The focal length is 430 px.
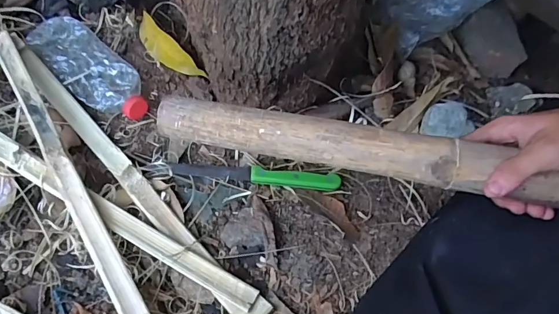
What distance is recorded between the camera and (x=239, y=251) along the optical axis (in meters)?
0.520

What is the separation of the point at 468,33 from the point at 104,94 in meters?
0.566

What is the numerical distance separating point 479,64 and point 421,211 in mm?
281

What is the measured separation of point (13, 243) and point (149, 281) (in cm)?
17.0

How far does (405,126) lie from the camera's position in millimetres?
619

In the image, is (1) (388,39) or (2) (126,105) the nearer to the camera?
(2) (126,105)

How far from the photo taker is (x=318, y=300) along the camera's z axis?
506 mm

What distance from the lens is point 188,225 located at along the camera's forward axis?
1.742 ft

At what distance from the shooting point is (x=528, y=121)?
379 mm

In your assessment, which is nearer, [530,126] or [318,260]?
[530,126]

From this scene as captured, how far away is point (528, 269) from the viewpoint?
38.6 cm

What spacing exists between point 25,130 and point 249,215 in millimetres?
323

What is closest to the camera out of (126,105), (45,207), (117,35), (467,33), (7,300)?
(7,300)

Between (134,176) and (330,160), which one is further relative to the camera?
(134,176)

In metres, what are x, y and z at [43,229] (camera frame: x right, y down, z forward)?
(-0.284, 0.087, 0.496)

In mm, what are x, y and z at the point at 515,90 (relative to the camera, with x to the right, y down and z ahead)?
(365, -102, 710)

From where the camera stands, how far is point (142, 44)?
2.089 feet

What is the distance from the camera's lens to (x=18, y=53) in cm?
56.5

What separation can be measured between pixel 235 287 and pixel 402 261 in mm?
189

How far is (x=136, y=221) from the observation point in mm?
504

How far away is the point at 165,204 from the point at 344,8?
0.310 m

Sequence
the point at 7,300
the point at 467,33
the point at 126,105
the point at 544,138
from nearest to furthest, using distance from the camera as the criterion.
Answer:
the point at 544,138 → the point at 7,300 → the point at 126,105 → the point at 467,33

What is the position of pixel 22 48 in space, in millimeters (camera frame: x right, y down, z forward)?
(-355, -150, 576)
